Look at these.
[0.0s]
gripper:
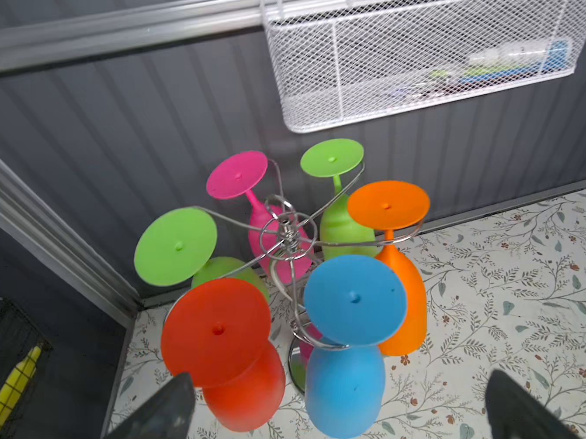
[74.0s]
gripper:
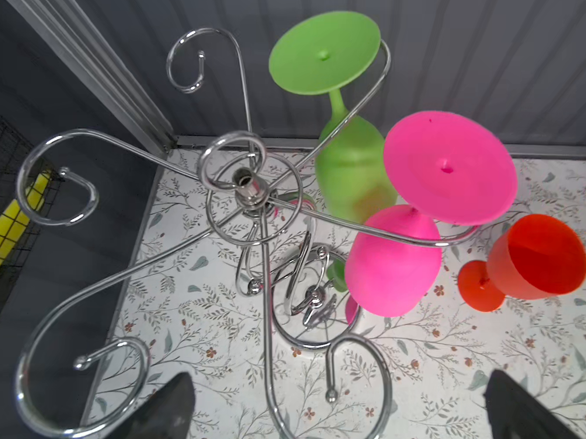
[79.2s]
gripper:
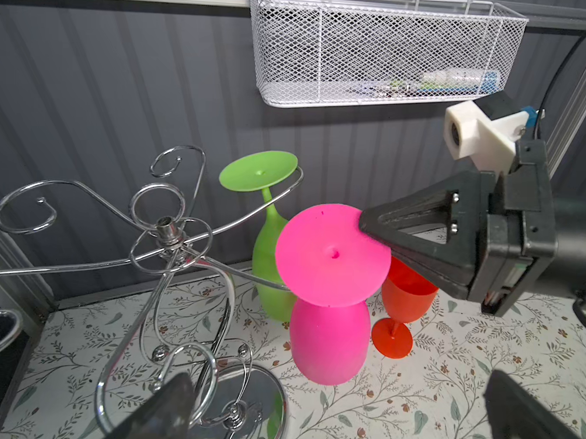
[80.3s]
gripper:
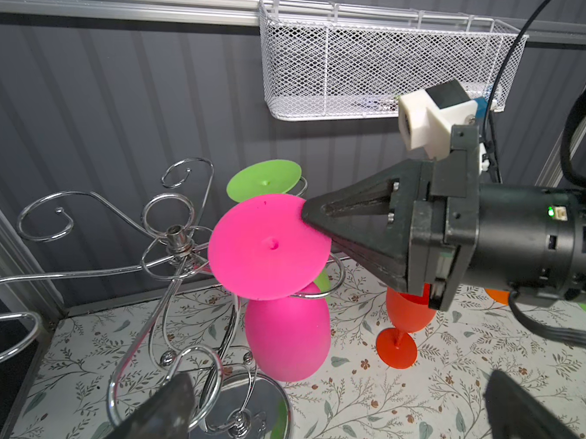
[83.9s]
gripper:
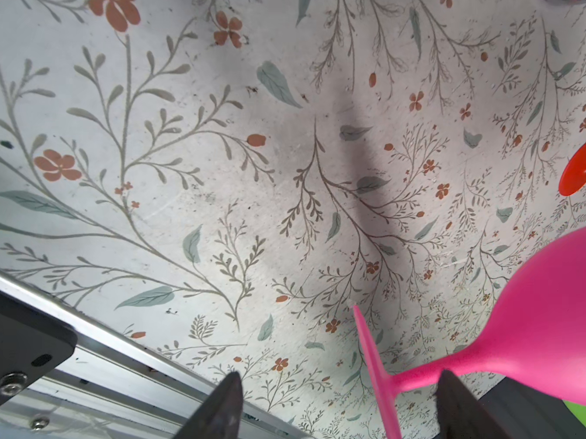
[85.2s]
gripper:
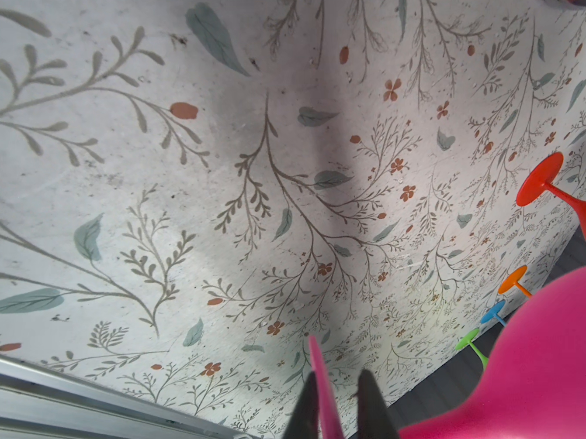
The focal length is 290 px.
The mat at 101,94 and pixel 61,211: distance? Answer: 5.7 cm.
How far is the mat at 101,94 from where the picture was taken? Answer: 13.2 cm.
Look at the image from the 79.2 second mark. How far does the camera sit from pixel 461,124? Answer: 20.0 cm.
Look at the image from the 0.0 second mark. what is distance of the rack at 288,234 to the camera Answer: 28.7 cm.
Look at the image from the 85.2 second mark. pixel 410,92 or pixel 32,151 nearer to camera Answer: Pixel 32,151.
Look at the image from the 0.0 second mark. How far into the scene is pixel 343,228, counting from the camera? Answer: 37.1 cm.
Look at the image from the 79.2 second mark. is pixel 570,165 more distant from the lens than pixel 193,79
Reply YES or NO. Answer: YES.
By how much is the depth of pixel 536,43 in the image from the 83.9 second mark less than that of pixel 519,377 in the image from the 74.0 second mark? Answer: 15.7 cm.
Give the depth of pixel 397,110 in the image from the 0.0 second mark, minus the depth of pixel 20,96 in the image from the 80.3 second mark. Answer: -9.7 cm.
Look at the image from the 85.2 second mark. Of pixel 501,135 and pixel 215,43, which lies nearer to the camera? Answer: Pixel 215,43.
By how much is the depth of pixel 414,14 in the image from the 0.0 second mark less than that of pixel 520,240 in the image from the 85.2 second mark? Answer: 14.1 cm.
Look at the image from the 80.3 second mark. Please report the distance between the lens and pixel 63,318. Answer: 63.5 cm.
